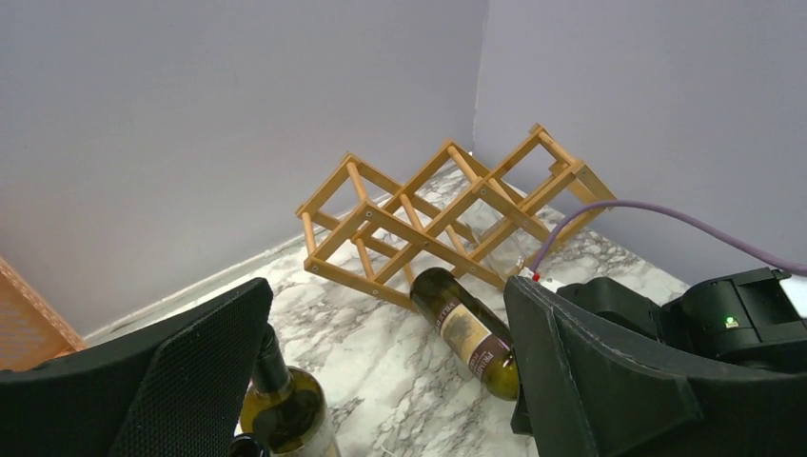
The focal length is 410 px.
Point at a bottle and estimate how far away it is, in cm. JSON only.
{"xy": [475, 332], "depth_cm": 50.8}
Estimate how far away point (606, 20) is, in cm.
67.7
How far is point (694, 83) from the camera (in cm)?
61.9
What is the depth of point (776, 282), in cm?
29.5
